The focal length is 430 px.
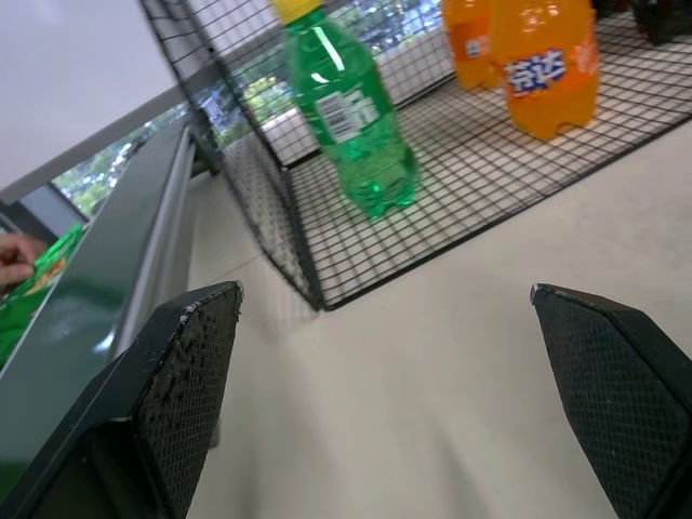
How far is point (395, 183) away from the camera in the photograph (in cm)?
31.5

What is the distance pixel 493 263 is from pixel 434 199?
8.7 centimetres

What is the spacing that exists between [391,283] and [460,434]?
3.98 inches

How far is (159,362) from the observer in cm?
6.4

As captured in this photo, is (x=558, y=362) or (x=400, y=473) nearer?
(x=558, y=362)

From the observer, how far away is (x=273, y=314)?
274mm

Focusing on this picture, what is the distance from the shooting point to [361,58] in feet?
0.897

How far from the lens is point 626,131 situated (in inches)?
10.40

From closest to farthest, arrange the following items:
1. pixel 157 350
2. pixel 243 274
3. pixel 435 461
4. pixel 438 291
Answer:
pixel 157 350 → pixel 435 461 → pixel 438 291 → pixel 243 274

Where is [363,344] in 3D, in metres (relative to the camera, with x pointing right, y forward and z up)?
(0.009, 0.226, -0.044)

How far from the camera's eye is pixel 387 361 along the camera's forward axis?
0.693ft

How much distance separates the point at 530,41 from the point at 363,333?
0.679 feet

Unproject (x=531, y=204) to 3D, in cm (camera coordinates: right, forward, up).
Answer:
(10.9, 25.1, 3.4)

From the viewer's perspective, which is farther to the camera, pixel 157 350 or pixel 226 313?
pixel 226 313

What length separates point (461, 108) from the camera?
0.393 meters

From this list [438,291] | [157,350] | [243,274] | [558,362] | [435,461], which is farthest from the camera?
[243,274]

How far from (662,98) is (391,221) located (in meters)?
0.191

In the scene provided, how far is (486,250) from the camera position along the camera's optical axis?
239mm

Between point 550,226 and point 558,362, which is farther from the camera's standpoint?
point 550,226

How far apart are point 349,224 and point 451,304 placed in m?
0.130

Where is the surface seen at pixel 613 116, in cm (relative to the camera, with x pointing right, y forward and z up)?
(17.7, 27.9, 9.7)

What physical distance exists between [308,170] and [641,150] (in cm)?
28.8

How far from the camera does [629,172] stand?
0.237m
